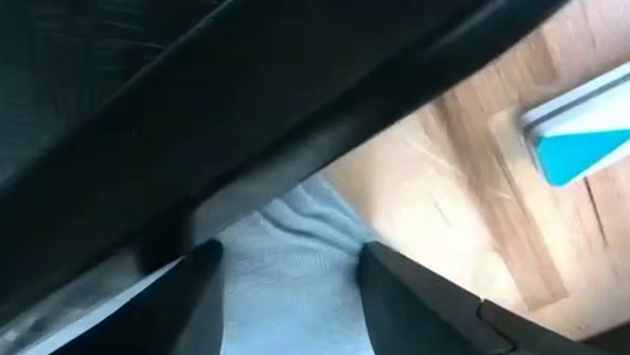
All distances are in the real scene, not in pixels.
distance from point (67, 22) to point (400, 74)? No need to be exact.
5 centimetres
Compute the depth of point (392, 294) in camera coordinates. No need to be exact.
9 centimetres
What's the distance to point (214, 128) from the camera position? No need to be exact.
7 centimetres
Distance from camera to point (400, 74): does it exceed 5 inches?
no
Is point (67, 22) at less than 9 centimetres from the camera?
yes
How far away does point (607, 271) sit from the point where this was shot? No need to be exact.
13 centimetres
